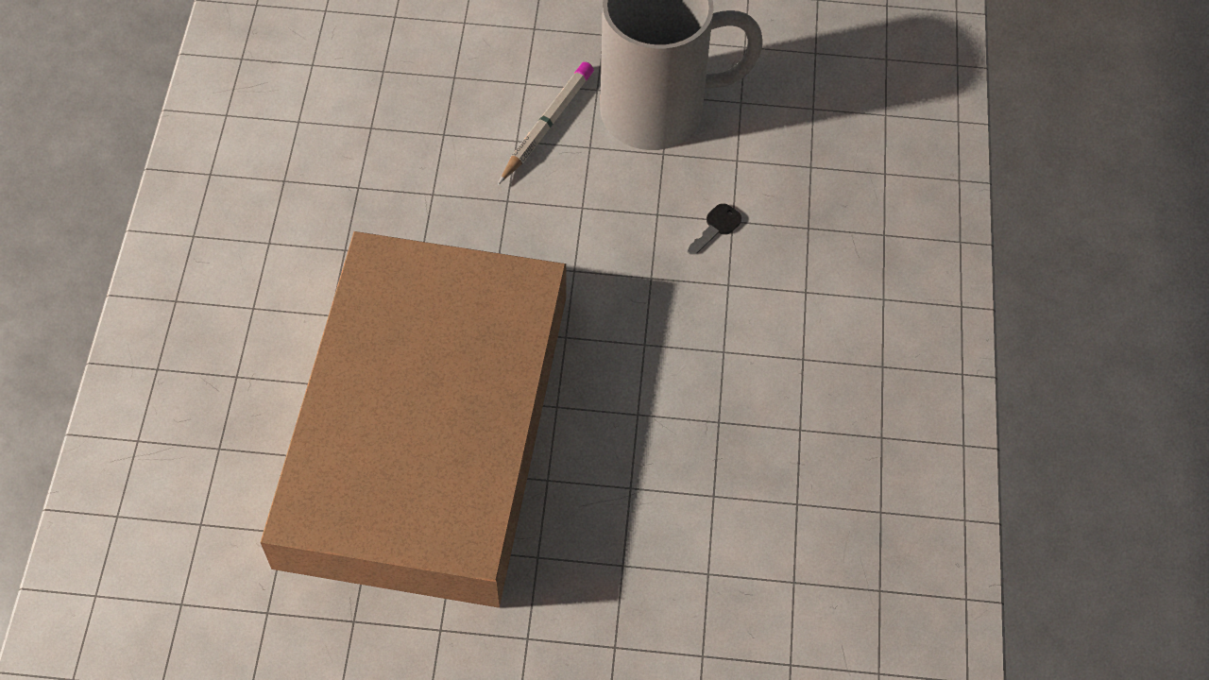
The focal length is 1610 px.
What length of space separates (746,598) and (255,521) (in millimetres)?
291

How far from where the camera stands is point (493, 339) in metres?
0.967

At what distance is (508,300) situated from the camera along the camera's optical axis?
38.63 inches

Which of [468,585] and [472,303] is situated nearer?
[468,585]

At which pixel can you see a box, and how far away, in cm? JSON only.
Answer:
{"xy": [419, 420], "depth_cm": 93.9}

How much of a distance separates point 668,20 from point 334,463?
37.8 centimetres

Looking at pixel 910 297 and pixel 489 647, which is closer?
pixel 489 647

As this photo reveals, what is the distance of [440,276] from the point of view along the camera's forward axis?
98.9 centimetres

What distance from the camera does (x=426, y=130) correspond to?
1.097 m

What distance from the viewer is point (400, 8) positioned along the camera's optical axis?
115.1 centimetres

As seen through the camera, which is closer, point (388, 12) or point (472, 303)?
point (472, 303)

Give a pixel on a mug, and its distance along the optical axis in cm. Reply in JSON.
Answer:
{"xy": [663, 76], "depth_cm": 102.5}

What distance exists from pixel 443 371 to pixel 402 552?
11.6 cm

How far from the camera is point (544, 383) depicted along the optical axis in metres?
0.980

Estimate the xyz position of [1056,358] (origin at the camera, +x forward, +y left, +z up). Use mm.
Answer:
(1881, -527, -21)

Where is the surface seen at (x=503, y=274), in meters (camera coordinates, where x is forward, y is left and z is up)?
(0.991, 0.062, 0.040)

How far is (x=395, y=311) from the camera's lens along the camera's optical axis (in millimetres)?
976

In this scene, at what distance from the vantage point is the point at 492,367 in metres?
0.958

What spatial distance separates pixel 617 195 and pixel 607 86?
0.072 meters
